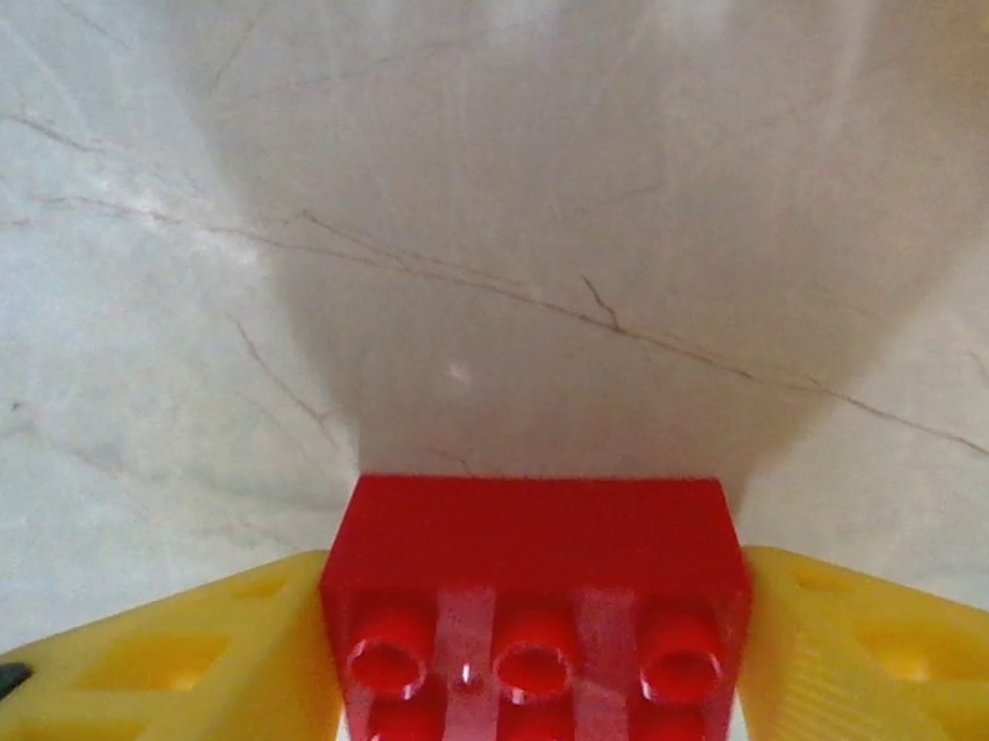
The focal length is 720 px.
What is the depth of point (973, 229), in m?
0.08
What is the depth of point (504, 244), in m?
0.08
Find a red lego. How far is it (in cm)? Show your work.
Location: (537, 551)
Endpoints: (324, 612), (748, 612)
Size in pixels = 748 - 324 = 424 px
Actual size ≈ 4.7 cm
Depth = focal length × actual size / size in pixels = 720 × 4.7 / 424 = 8.0 cm
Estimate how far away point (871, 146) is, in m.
0.07
